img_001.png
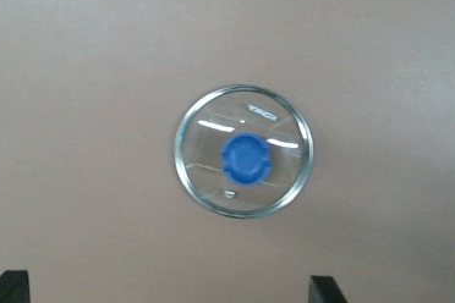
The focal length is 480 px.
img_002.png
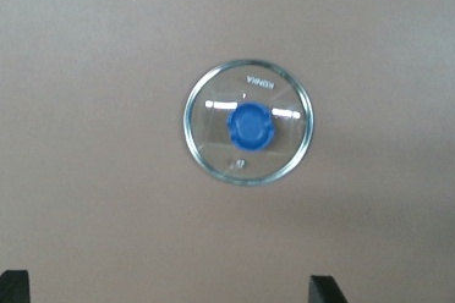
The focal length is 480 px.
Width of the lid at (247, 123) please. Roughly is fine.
approx. 17 centimetres
